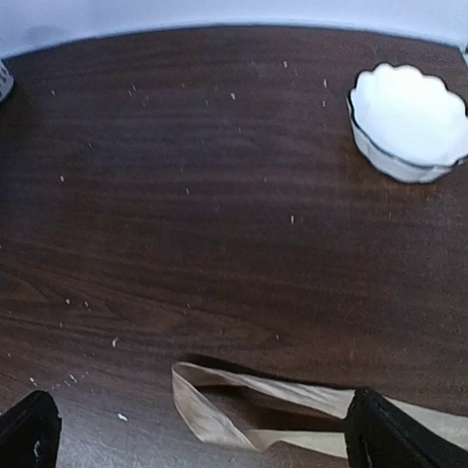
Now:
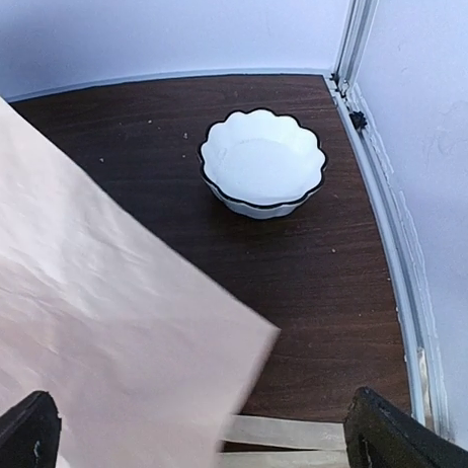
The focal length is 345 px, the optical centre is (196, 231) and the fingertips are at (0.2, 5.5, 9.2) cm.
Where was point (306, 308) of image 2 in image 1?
[442, 283]
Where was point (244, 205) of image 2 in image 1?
[394, 160]
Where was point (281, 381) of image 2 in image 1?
[410, 360]
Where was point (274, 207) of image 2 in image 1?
[423, 168]
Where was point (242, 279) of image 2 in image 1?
[383, 241]
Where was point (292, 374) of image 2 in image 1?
[422, 353]
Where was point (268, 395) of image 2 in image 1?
[402, 374]
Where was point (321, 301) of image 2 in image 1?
[457, 279]
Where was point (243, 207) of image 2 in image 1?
[391, 163]
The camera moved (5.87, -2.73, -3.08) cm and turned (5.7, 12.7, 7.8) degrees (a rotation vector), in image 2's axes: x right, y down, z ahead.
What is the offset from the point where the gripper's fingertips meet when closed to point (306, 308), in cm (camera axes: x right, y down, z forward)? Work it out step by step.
Same point in image 1: (442, 283)
Lens distortion: too large to triangulate
Depth by eye ~ 31.8 cm
Right of the camera ~ 10.7 cm
Down from the camera ~ 7.5 cm
From the fingertips = (right, down, depth) - fingertips = (10.7, 7.5, 31.8) - (0.2, 5.5, 9.2) = (10.5, 2.0, 22.6) cm
Would closing now pinch that exact spot? no
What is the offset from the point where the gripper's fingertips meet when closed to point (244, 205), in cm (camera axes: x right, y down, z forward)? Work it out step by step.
Same point in image 1: (394, 160)
Lens distortion: too large to triangulate
Depth by eye ~ 33.5 cm
Right of the camera = (x - centre x) * depth / focal length = (244 - 196) * 33.5 / 345 = 4.7 cm
Down from the camera = (y - centre y) * depth / focal length = (205 - 231) * 33.5 / 345 = -2.5 cm
From the fingertips = (right, down, depth) - fingertips = (4.7, -2.5, 33.5) - (0.2, 5.5, 9.2) = (4.5, -8.0, 24.3) cm
Would closing now pinch that exact spot? no
